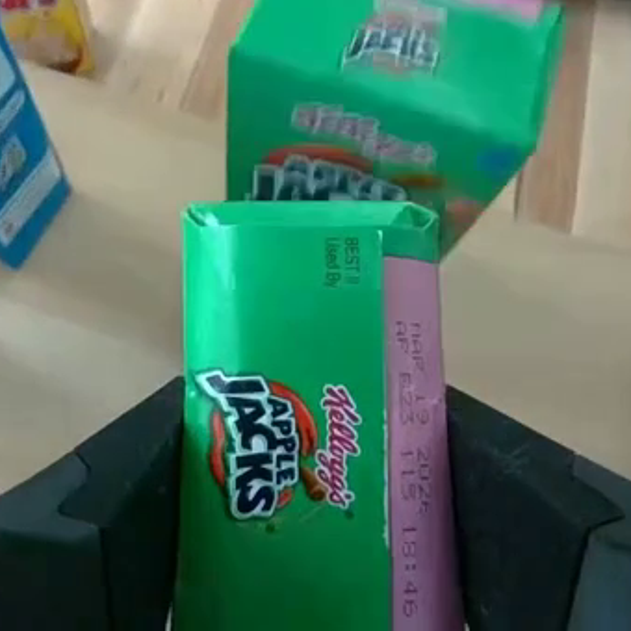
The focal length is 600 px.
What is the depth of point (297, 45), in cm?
13.6
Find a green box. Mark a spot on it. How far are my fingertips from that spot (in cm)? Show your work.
Where the fingertips would meet: at (314, 407), depth: about 11.0 cm
Green box: at (396, 56), depth: about 13.5 cm
Ahead = object depth - fingertip depth = 13.5 - 11.0 = 2.5 cm
Right of the fingertips: about 2.1 cm
Down from the fingertips: about -7.4 cm
Distance = sqrt(ahead^2 + right^2 + down^2) = sqrt(2.5^2 + 2.1^2 + (-7.4)^2) = 8.1 cm
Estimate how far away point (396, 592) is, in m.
0.08
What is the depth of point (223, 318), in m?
0.08
